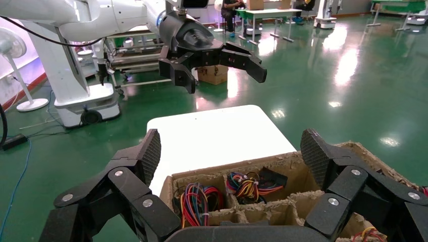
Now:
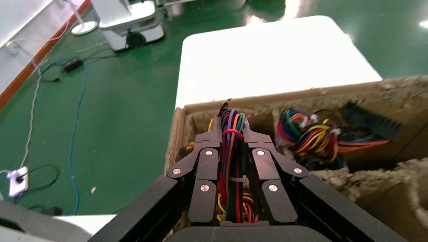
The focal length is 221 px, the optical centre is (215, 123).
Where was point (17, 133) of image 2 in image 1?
out of view
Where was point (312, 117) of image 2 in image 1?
[244, 176]
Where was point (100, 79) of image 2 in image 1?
[47, 156]
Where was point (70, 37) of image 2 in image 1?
[13, 113]
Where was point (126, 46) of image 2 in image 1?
[81, 123]
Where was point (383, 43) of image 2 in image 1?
[302, 120]
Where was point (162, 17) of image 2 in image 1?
[118, 97]
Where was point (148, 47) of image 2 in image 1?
[103, 123]
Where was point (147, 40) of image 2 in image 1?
[103, 118]
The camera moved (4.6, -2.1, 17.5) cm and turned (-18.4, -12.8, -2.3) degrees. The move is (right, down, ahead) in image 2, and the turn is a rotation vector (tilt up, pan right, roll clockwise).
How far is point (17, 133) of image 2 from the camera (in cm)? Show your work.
Same point in image 1: out of view, so can't triangulate
Depth ≈ 183.2 cm
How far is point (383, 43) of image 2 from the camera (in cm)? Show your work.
Same point in image 1: (302, 120)
Lens distortion: small
Without the rotation = (302, 120) rotated by (18.4, 12.8, 2.3) degrees = (375, 46)
Parallax in x = 375 − 383 = -8 px, too small to triangulate
Depth ≈ 183.2 cm
